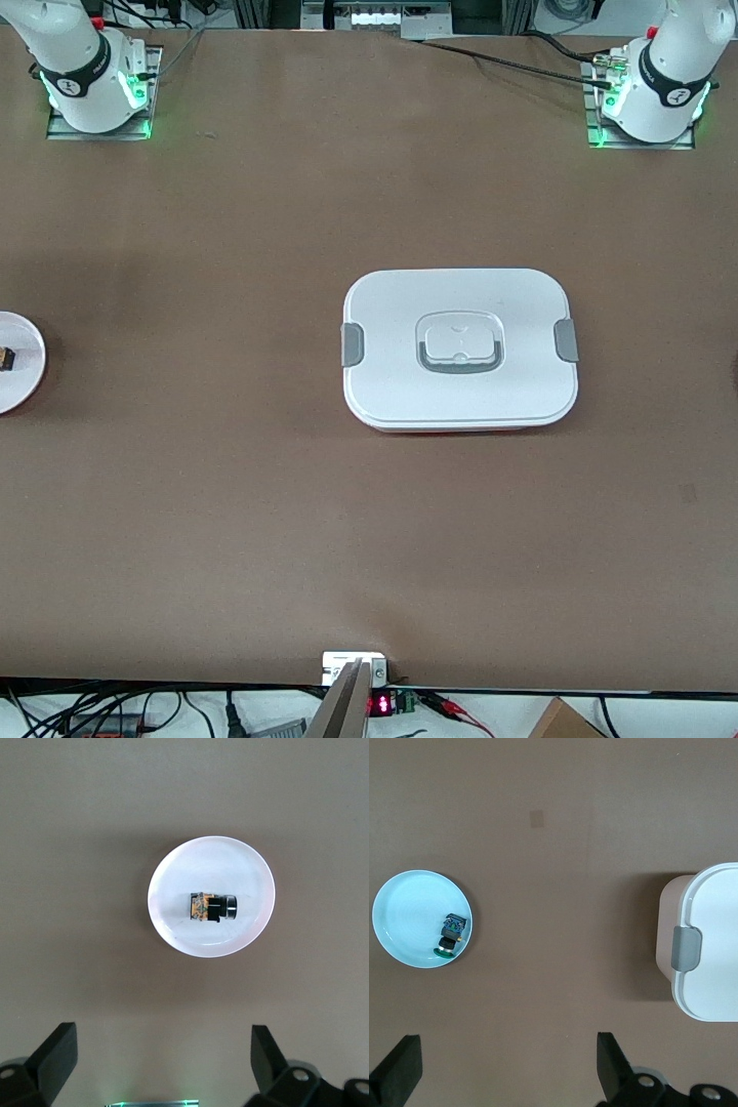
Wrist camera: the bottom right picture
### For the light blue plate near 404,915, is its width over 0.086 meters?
yes

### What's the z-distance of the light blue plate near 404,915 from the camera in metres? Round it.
~0.56 meters

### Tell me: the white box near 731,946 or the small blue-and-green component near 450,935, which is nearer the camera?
the white box

